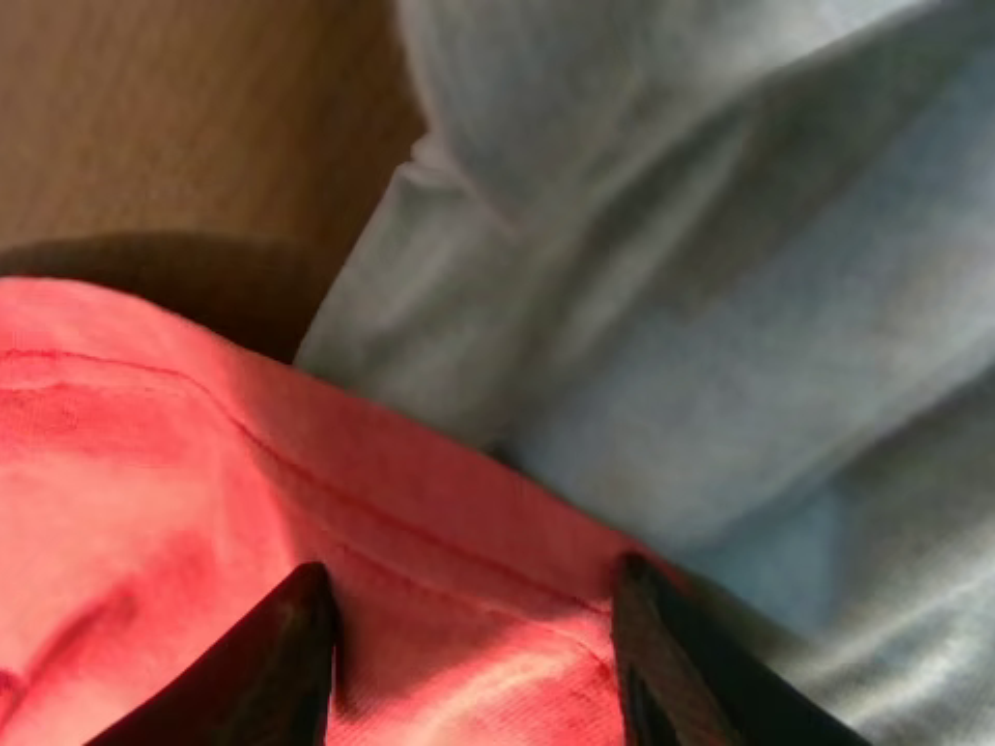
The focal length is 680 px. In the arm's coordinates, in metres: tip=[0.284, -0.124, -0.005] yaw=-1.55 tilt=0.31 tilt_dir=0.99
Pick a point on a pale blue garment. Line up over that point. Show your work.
Pale blue garment: at (809, 270)
Spot straight below the gripper: (474, 604)
Error right in the picture ≈ 0.041 m
Error up in the picture ≈ 0.049 m
Picture right, in the arm's axes = (cos(yaw), sin(yaw)) = (cos(-1.55), sin(-1.55)) = (0.021, -1.000)
Picture up, in the arm's axes = (-sin(yaw), cos(yaw)) = (1.000, 0.021)
Move = error right × picture right + error up × picture up = 0.041 × (0.021, -1.000) + 0.049 × (1.000, 0.021) = (0.050, -0.040) m
Goal = tip + move = (0.284, -0.124) + (0.050, -0.040) = (0.334, -0.164) m
Distance to move = √(0.050² + (-0.040)²) = 0.064 m
Lined up already (within 0.02 m)? 0.064 ≥ 0.02, so no
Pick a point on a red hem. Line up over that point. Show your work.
Red hem: at (83, 374)
Spot straight below the gripper: (474, 604)
Error right in the picture ≈ -0.070 m
Error up in the picture ≈ 0.027 m
Picture right, in the arm's axes = (cos(yaw), sin(yaw)) = (cos(-1.55), sin(-1.55)) = (0.021, -1.000)
Picture up, in the arm's axes = (-sin(yaw), cos(yaw)) = (1.000, 0.021)
Move = error right × picture right + error up × picture up = -0.070 × (0.021, -1.000) + 0.027 × (1.000, 0.021) = (0.026, 0.071) m
Goal = tip + move = (0.284, -0.124) + (0.026, 0.071) = (0.310, -0.053) m
Distance to move = √(0.026² + 0.071²) = 0.076 m
Lined up already (within 0.02 m)? 0.076 ≥ 0.02, so no
